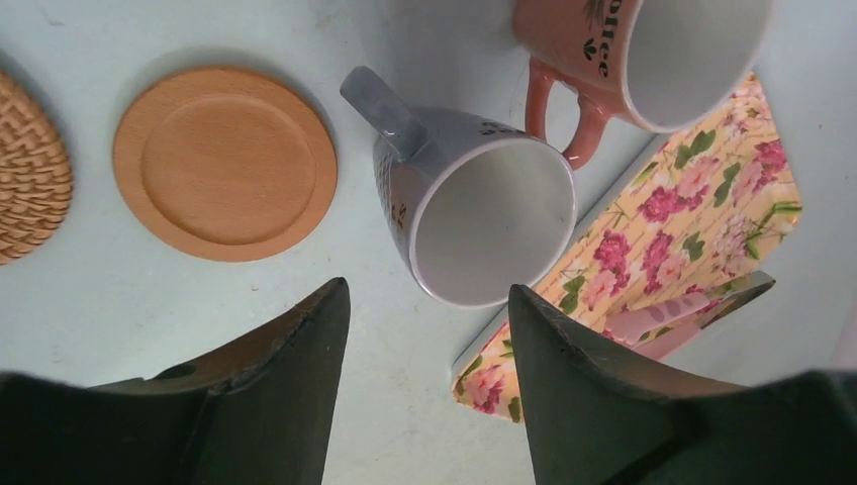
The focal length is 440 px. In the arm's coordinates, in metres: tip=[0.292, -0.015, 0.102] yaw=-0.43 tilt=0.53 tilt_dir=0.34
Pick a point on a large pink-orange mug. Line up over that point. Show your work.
Large pink-orange mug: at (653, 58)
Going straight down, the gripper lands at: (417, 285)
Offset right in the image ≈ 0.116 m
Offset up in the image ≈ 0.068 m
Image right, in the arm's axes = (cos(yaw), sin(yaw)) = (cos(-0.43), sin(-0.43)) = (0.909, -0.417)
Image up, in the arm's axes = (-sin(yaw), cos(yaw)) = (0.417, 0.909)
Move = offset right · image right + offset up · image up = 0.116 · (0.909, -0.417) + 0.068 · (0.417, 0.909) = (0.134, 0.013) m
Target = tip + move = (0.292, -0.015) + (0.134, 0.013) = (0.426, -0.002) m
Length of the move = √(0.134² + 0.013²) = 0.135 m
Lined up before moving (within 0.02 m)? 0.135 ≥ 0.02, so no
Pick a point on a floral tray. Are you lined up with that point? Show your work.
Floral tray: at (697, 212)
Going straight down, the gripper lands at: (417, 285)
Offset right in the image ≈ 0.267 m
Offset up in the image ≈ -0.058 m (as if seen from straight overhead; perspective puts the point's pixel above the landing spot)
Image right, in the arm's axes = (cos(yaw), sin(yaw)) = (cos(-0.43), sin(-0.43)) = (0.909, -0.417)
Image up, in the arm's axes = (-sin(yaw), cos(yaw)) = (0.417, 0.909)
Move = offset right · image right + offset up · image up = 0.267 · (0.909, -0.417) + (-0.058) · (0.417, 0.909) = (0.219, -0.164) m
Target = tip + move = (0.292, -0.015) + (0.219, -0.164) = (0.511, -0.179) m
Length of the move = √(0.219² + (-0.164)²) = 0.274 m
Lined up (within 0.02 m)? 0.274 ≥ 0.02, so no
